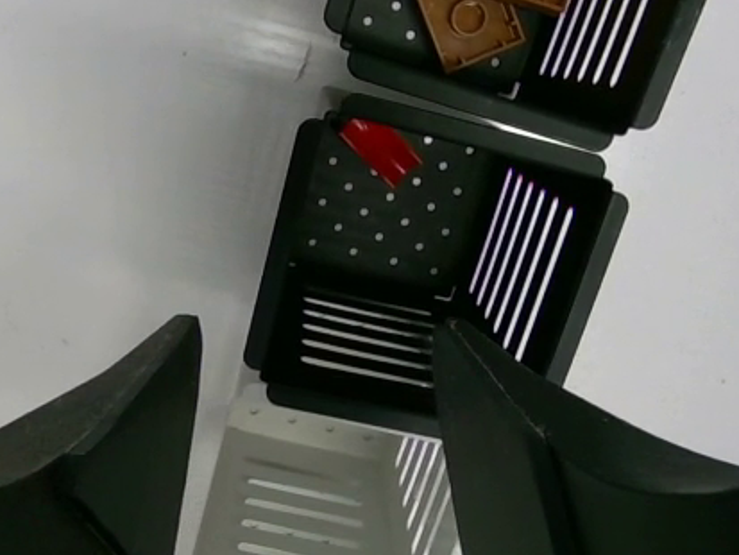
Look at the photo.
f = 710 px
(1) Is the surface at (179,434) more remote from the camera than the surface at (25,117)?
Solution: nope
(2) What's the depth to the surface at (40,228) in millimetres? Leave out the unit.
Solution: 277
(3) Estimate how far from the lens the surface at (455,86) is. I need it in millimetres. Leave out the unit.
Solution: 169
